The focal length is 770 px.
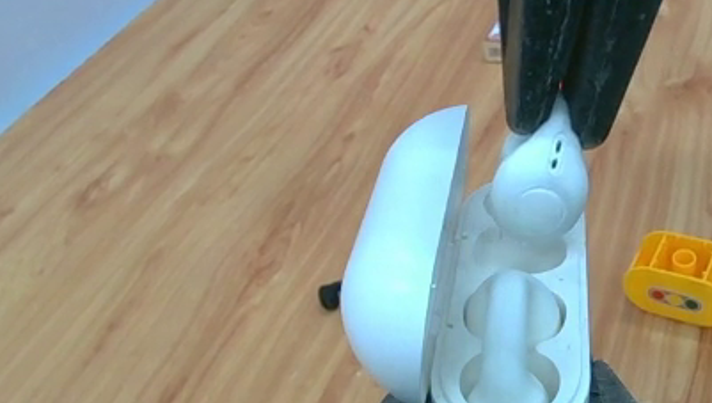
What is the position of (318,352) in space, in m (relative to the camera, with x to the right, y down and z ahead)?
(-0.021, 0.093, 0.478)

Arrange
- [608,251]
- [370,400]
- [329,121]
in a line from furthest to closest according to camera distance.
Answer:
[329,121]
[608,251]
[370,400]

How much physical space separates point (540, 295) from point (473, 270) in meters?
0.012

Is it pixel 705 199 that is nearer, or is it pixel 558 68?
pixel 558 68

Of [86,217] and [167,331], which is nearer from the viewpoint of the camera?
[167,331]

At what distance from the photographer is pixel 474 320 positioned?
0.120m

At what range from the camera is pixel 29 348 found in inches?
21.66

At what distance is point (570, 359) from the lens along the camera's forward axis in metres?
0.110

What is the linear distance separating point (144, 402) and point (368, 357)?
41.5 centimetres

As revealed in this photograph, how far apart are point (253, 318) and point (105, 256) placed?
0.146m

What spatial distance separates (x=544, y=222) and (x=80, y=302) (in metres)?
0.504

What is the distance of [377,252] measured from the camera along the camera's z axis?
11.0 centimetres

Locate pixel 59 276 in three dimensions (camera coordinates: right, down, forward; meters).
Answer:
(-0.206, 0.056, 0.601)

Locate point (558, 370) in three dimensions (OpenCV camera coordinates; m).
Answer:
(0.030, 0.025, 0.109)

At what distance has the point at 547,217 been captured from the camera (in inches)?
4.72

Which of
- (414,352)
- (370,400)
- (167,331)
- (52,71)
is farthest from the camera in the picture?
(52,71)

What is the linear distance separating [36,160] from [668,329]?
0.552 meters

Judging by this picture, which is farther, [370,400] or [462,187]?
[370,400]

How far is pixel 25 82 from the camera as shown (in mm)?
811

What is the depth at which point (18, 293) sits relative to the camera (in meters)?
0.599

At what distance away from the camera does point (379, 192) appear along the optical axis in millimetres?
123

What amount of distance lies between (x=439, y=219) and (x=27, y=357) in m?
0.493

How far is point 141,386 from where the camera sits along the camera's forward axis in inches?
19.62
